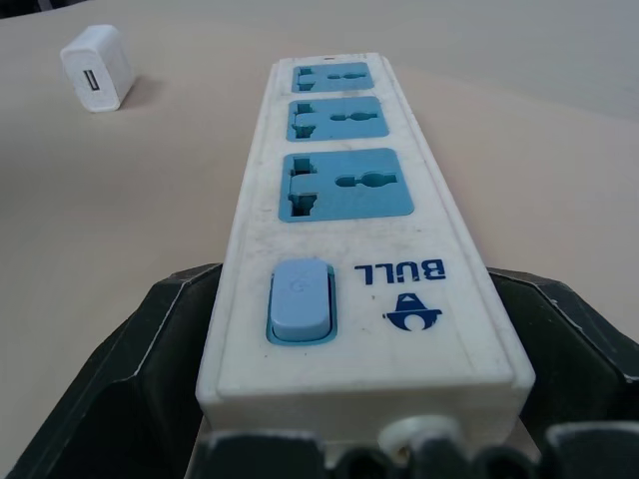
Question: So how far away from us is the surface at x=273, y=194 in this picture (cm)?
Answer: 10.0 centimetres

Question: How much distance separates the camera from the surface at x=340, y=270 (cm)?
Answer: 7.8 centimetres

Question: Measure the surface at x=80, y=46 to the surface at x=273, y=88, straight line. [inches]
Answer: 4.8 inches

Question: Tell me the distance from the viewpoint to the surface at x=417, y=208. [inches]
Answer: 3.6 inches

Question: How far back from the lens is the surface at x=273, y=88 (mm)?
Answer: 155 millimetres

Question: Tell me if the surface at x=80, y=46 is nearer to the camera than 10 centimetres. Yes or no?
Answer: no

